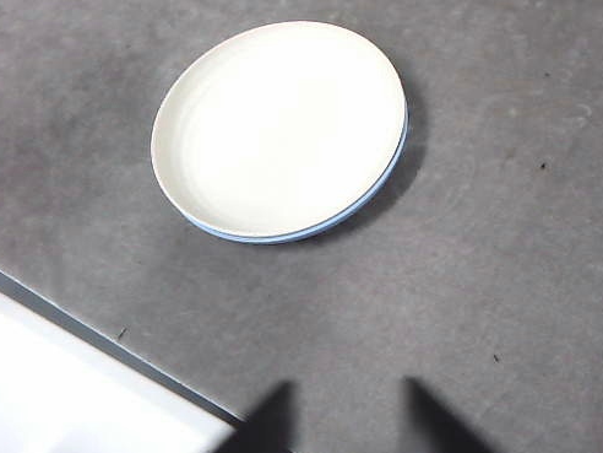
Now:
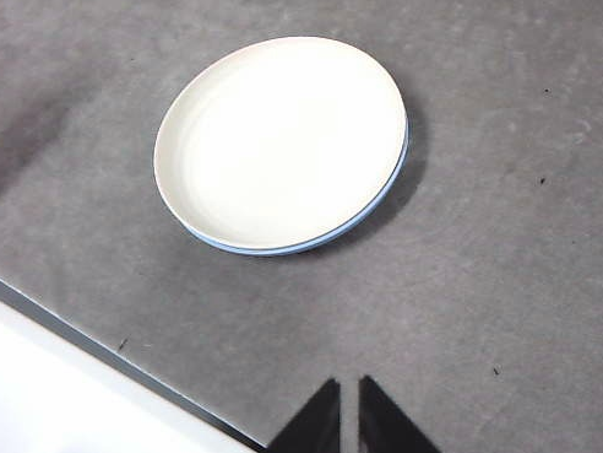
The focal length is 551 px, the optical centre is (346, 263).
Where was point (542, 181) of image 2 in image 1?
[542, 166]
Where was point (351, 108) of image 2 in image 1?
[349, 94]
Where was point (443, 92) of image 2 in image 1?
[442, 77]
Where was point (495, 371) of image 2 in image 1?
[496, 357]
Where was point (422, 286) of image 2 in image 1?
[421, 273]
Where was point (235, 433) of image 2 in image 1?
[236, 422]
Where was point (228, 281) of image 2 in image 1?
[227, 270]
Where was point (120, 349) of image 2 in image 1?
[120, 338]
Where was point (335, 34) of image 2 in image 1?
[333, 19]
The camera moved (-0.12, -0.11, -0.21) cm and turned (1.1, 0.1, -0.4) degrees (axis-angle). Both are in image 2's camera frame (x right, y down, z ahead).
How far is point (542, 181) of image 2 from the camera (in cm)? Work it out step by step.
Same point in image 1: (542, 166)
Lens distortion: small
With the camera's turn undone = (542, 166) rotated by (-1.1, -0.1, 0.4) degrees = (541, 178)
Disparity in y = 178 - 181 = -3 px, too small to triangulate
Depth ≈ 40.0 cm
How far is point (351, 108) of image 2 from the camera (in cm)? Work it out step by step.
Same point in image 1: (349, 94)
Lens distortion: small
With the camera's turn undone = (349, 94) rotated by (-1.1, -0.1, 0.4) degrees = (349, 106)
Disparity in x = 349 - 351 = -2 px, too small to triangulate
Depth ≈ 45.6 cm
